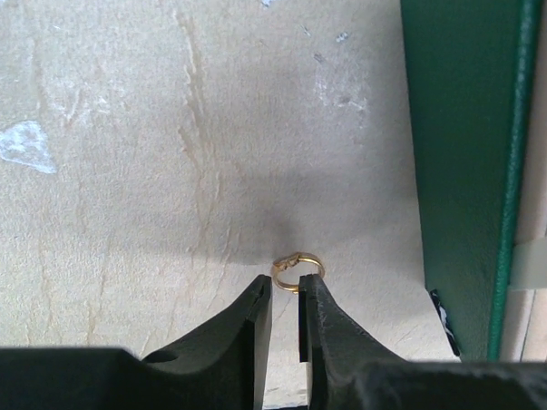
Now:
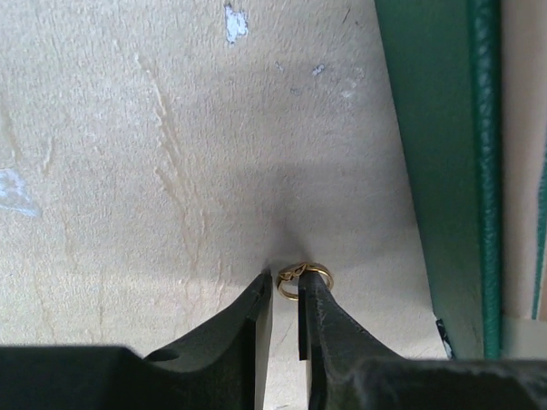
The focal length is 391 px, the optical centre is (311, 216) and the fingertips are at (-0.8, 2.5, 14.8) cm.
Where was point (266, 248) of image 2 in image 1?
[275, 215]
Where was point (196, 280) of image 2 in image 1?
[203, 248]
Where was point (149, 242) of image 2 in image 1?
[162, 206]
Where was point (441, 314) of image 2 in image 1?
[434, 286]
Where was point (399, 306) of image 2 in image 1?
[394, 280]
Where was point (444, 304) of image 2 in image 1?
[439, 279]
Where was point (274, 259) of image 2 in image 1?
[281, 228]
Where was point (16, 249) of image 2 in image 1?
[25, 209]
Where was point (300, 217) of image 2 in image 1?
[311, 184]
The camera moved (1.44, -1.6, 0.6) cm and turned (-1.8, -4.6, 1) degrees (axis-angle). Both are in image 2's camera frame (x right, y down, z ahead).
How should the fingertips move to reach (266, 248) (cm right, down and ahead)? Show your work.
Same point in image 1: (275, 215)
Lens distortion: small
Corrected for the turn = (275, 215) rotated by (1.8, 4.6, -1) degrees = (306, 203)
Parallax in y = 203 − 248 = -45 px
Pixels from centre = 203 − 216 = -13 px
Depth = (focal length × move down − pixels from centre × move ahead) ÷ parallax = (391 × (-1.6) − (-13) × 0.6) ÷ (-45) = (-625.6 − (-7.8)) ÷ (-45) = -617.8 ÷ (-45) = 13.7 cm
Right of the camera = (x − centre x) × depth ÷ focal length = (266 − 311) × 13.7 ÷ 391 = -1.6 cm
Down from the camera = (y − centre y) × depth ÷ focal length = (248 − 216) × 13.7 ÷ 391 = 1.1 cm
Offset = (right, down, depth) − fingertips = (-1.6, 1.1, 13.7) − (-0.8, 2.5, 14.8) = (-0.8, -1.4, -1.1) cm
Between the fingers? maybe
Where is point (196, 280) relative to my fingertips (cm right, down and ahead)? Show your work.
Same point in image 1: (203, 248)
Lens distortion: small
Corrected for the turn = (203, 248) rotated by (1.8, 4.6, -1) degrees = (237, 237)
Parallax in y = 237 − 280 = -43 px
Pixels from centre = 237 − 216 = 21 px
Depth = (focal length × move down − pixels from centre × move ahead) ÷ parallax = (391 × (-1.6) − 21 × 0.6) ÷ (-43) = (-625.6 − 12.6) ÷ (-43) = -638.2 ÷ (-43) = 14.8 cm
Right of the camera = (x − centre x) × depth ÷ focal length = (196 − 311) × 14.8 ÷ 391 = -4.4 cm
Down from the camera = (y − centre y) × depth ÷ focal length = (280 − 216) × 14.8 ÷ 391 = 2.4 cm
Offset = (right, down, depth) − fingertips = (-4.4, 2.4, 14.8) − (-0.8, 2.5, 14.8) = (-3.6, -0.1, 0.0) cm
Between the fingers? maybe
